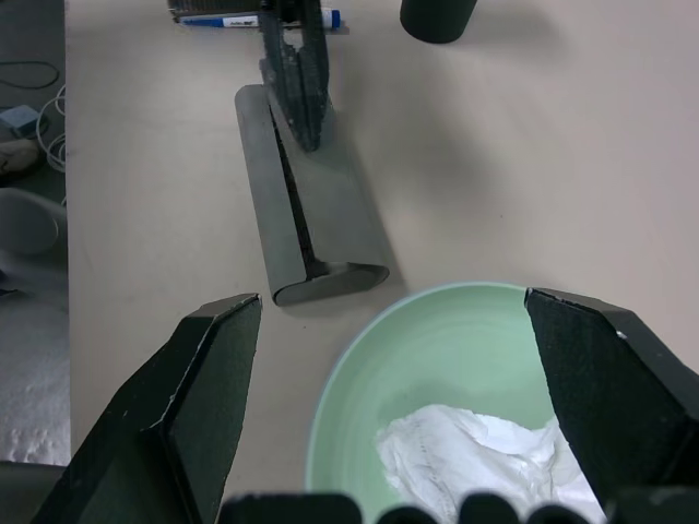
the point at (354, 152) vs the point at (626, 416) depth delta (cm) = 20
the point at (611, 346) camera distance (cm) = 7
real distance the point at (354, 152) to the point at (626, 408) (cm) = 23
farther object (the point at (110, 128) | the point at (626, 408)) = point at (110, 128)
